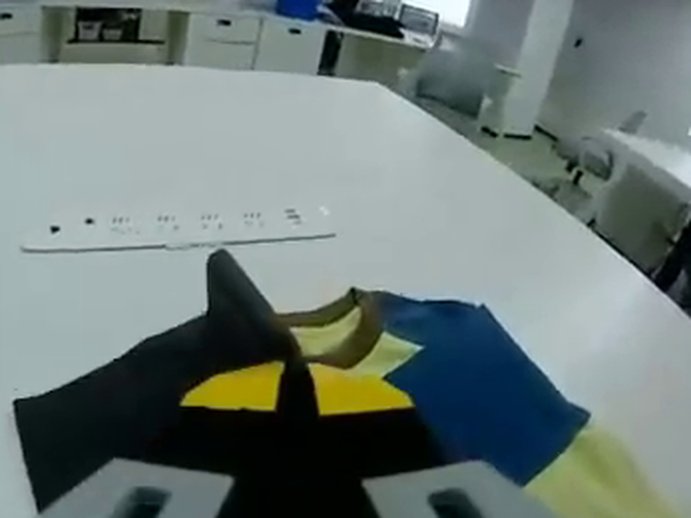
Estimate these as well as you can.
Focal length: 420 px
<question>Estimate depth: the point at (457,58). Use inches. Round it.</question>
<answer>Approximately 99in.</answer>
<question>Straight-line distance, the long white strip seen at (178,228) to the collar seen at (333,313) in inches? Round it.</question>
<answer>Approximately 6in.</answer>
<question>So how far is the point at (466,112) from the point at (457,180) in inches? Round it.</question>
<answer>Approximately 83in.</answer>
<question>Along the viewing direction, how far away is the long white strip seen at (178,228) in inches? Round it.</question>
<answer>Approximately 14in.</answer>
